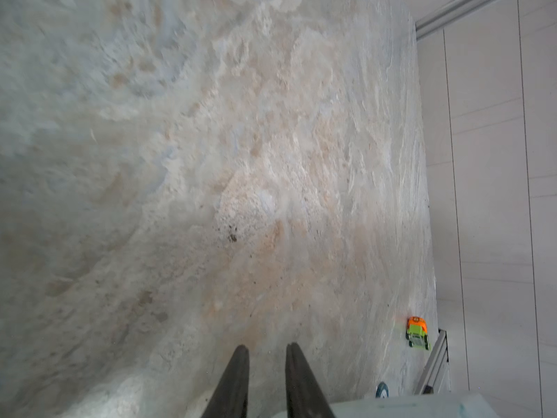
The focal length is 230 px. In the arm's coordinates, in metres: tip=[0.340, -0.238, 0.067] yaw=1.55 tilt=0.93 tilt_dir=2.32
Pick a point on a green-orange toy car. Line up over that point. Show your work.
Green-orange toy car: at (416, 328)
Spot straight below the gripper: (194, 326)
Error right in the picture: about 0.400 m
Error up in the picture: about -0.080 m
Picture right, in the arm's axes = (cos(yaw), sin(yaw)) = (cos(1.55), sin(1.55)) = (0.021, 1.000)
Picture up, in the arm's axes = (-sin(yaw), cos(yaw)) = (-1.000, 0.021)
Move = error right * picture right + error up * picture up = 0.400 * (0.021, 1.000) + (-0.080) * (-1.000, 0.021) = (0.088, 0.398) m
New position = tip + move = (0.340, -0.238) + (0.088, 0.398) = (0.428, 0.160) m
Distance to move = sqrt(0.088^2 + 0.398^2) = 0.408 m
Lined up to begin with (within 0.02 m)? 0.408 >= 0.02, so no
